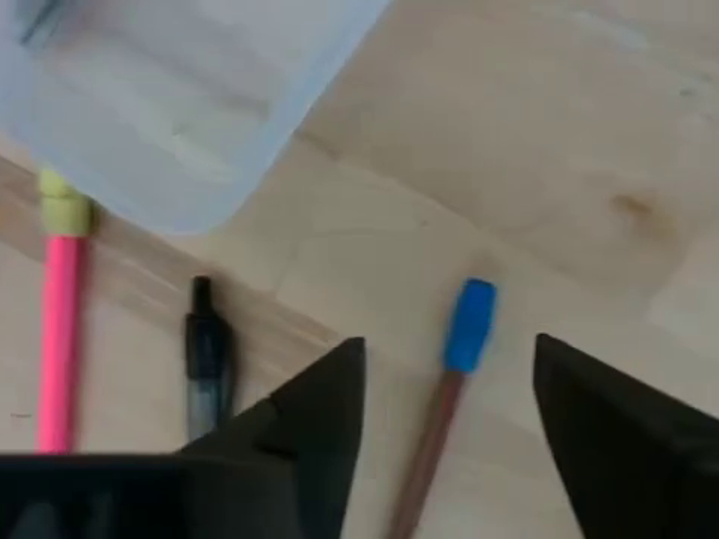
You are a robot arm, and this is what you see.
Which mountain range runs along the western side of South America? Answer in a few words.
The Andes
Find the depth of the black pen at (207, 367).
14.4 cm
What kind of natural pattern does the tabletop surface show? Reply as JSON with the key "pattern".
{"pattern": "wood grain"}
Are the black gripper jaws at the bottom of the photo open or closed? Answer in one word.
Open
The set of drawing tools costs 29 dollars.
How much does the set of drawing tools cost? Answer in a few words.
29 dollars
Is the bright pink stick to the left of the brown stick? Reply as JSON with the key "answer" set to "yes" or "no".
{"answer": "yes"}
